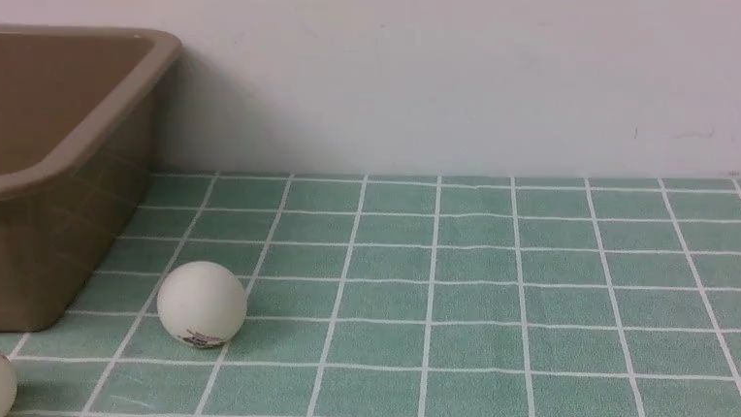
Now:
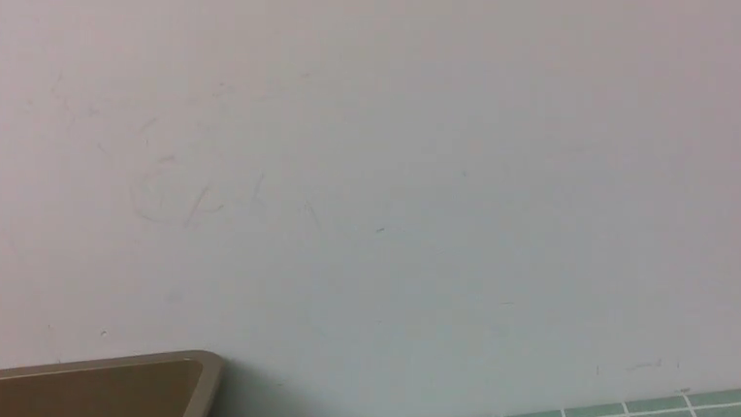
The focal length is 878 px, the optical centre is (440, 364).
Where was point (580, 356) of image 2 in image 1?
[618, 110]
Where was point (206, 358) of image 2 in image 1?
[160, 37]
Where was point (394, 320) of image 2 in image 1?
[400, 26]
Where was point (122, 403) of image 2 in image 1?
[53, 83]
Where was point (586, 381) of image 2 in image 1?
[619, 145]
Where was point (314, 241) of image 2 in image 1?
out of view
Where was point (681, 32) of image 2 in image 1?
out of view
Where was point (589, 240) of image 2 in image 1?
out of view
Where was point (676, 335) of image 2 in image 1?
[738, 99]
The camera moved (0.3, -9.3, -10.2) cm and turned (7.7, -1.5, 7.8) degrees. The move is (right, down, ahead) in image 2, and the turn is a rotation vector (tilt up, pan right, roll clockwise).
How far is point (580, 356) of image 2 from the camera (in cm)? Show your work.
Same point in image 1: (618, 110)
Lens distortion: small
With the camera's turn undone = (618, 110) rotated by (-7.7, 1.5, -7.8) degrees = (609, 210)
Parallax in y = 210 - 356 = -146 px
Pixels from centre = 210 - 364 = -154 px
Depth = (focal length × move down - pixels from centre × move ahead) / parallax = (878 × (-9.3) - (-154) × (-10.2)) / (-146) = (-8165.4 - 1570.8) / (-146) = -9736.2 / (-146) = 66.7 cm
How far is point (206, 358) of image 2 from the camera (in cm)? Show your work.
Same point in image 1: (160, 37)
Lens distortion: small
With the camera's turn undone = (160, 37) rotated by (-7.7, 1.5, -7.8) degrees = (163, 204)
Parallax in y = 204 - 358 = -154 px
Pixels from centre = 204 - 364 = -160 px
Depth = (focal length × move down - pixels from centre × move ahead) / parallax = (878 × (-9.3) - (-160) × (-10.2)) / (-154) = (-8165.4 - 1632) / (-154) = -9797.4 / (-154) = 63.6 cm
